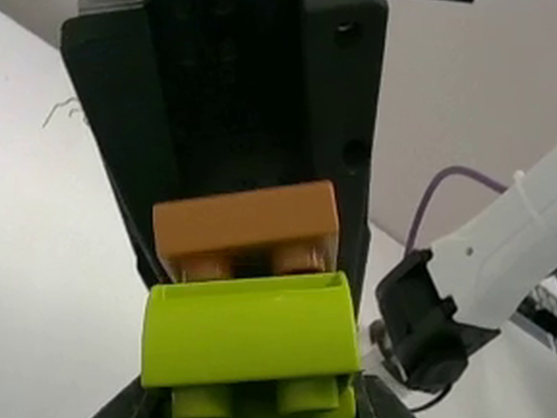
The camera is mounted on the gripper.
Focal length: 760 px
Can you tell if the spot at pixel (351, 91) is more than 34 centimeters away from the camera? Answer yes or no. No.
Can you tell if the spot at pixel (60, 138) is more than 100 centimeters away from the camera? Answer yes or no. No.
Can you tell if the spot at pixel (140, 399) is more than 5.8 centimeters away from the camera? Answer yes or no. Yes.
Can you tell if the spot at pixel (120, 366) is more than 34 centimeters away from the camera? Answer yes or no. Yes.
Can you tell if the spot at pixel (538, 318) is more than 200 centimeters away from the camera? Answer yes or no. No.
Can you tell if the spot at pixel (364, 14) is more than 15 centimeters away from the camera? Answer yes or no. Yes.
